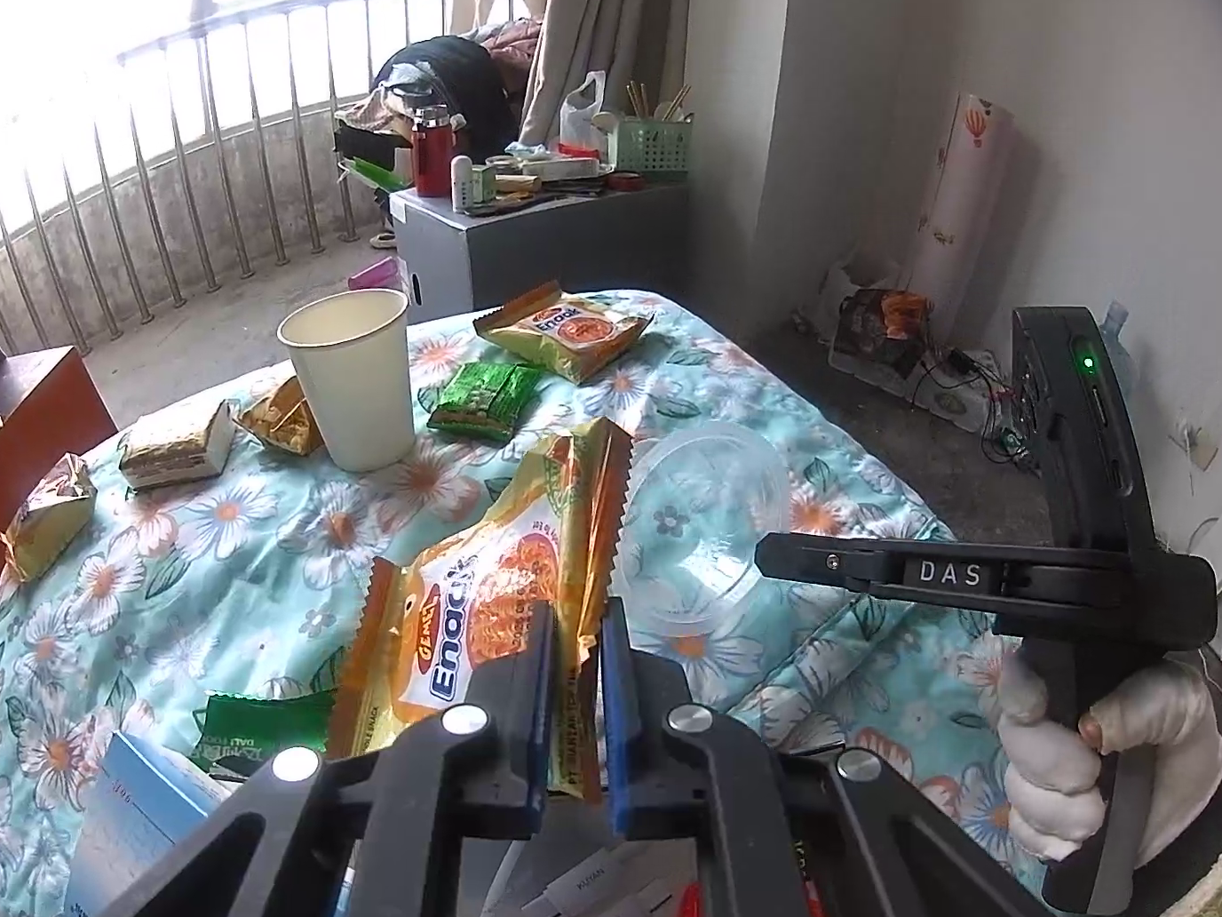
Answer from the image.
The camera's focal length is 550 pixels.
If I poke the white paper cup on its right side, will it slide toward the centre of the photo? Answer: no
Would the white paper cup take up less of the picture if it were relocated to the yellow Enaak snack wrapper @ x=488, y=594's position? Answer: no
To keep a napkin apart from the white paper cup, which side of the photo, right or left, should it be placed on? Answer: right
